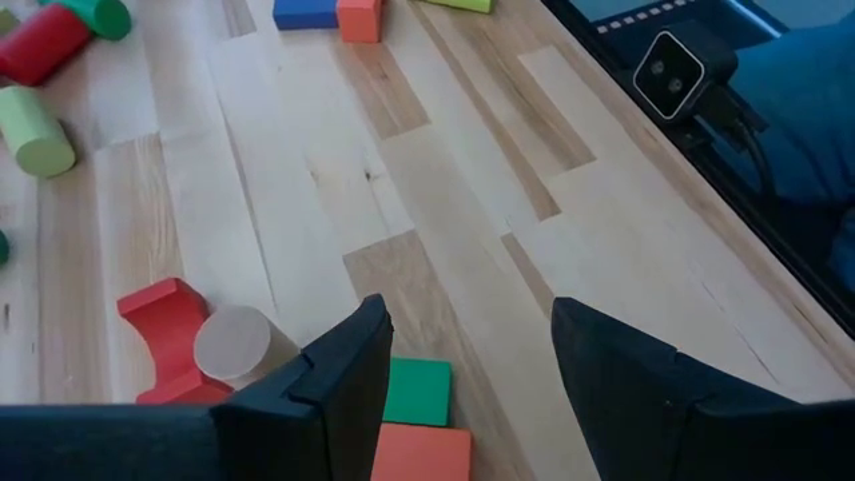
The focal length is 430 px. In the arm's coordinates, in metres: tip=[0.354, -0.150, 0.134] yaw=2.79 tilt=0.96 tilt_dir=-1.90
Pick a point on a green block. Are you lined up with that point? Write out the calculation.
Green block: at (417, 392)
Going straight down, the gripper lands at: (462, 427)
Gap right in the image ≈ -0.021 m
Gap up in the image ≈ 0.013 m
Image right, in the arm's axes = (cos(yaw), sin(yaw)) = (cos(2.79), sin(2.79)) = (-0.939, 0.344)
Image up, in the arm's axes = (-sin(yaw), cos(yaw)) = (-0.344, -0.939)
Move = gap right × image right + gap up × image up = -0.021 × (-0.939, 0.344) + 0.013 × (-0.344, -0.939) = (0.015, -0.019) m
Goal = tip + move = (0.354, -0.150) + (0.015, -0.019) = (0.369, -0.169) m
Length of the move = √(0.015² + (-0.019)²) = 0.024 m
Lined up (within 0.02 m)? 0.024 ≥ 0.02, so no
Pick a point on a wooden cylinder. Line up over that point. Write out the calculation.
Wooden cylinder: at (239, 349)
Going straight down, the gripper lands at: (462, 427)
Gap right in the image ≈ -0.087 m
Gap up in the image ≈ 0.015 m
Image right, in the arm's axes = (cos(yaw), sin(yaw)) = (cos(2.79), sin(2.79)) = (-0.939, 0.344)
Image up, in the arm's axes = (-sin(yaw), cos(yaw)) = (-0.344, -0.939)
Move = gap right × image right + gap up × image up = -0.087 × (-0.939, 0.344) + 0.015 × (-0.344, -0.939) = (0.077, -0.044) m
Goal = tip + move = (0.354, -0.150) + (0.077, -0.044) = (0.431, -0.194) m
Length of the move = √(0.077² + (-0.044)²) = 0.089 m
Lined up before moving (within 0.02 m)? 0.089 ≥ 0.02, so no
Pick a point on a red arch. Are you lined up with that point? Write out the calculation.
Red arch: at (159, 321)
Going straight down, the gripper lands at: (462, 427)
Gap right in the image ≈ -0.150 m
Gap up in the image ≈ 0.044 m
Image right, in the arm's axes = (cos(yaw), sin(yaw)) = (cos(2.79), sin(2.79)) = (-0.939, 0.344)
Image up, in the arm's axes = (-sin(yaw), cos(yaw)) = (-0.344, -0.939)
Move = gap right × image right + gap up × image up = -0.150 × (-0.939, 0.344) + 0.044 × (-0.344, -0.939) = (0.126, -0.093) m
Goal = tip + move = (0.354, -0.150) + (0.126, -0.093) = (0.480, -0.243) m
Length of the move = √(0.126² + (-0.093)²) = 0.157 m
Lined up (within 0.02 m)? 0.157 ≥ 0.02, so no
